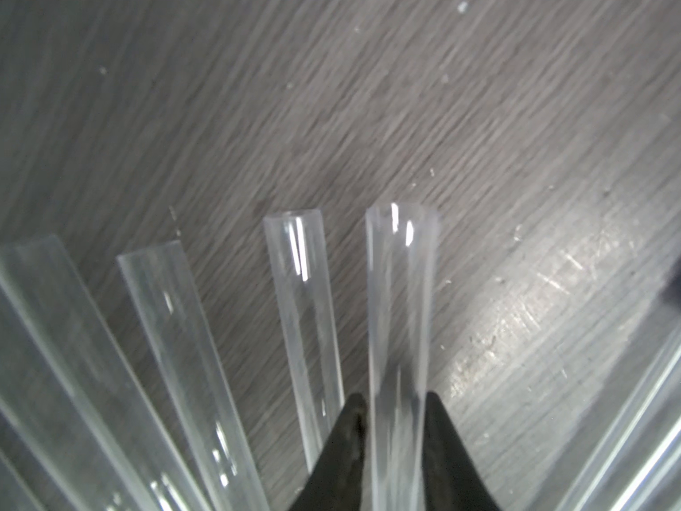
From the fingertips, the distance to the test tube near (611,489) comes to 9.0cm.
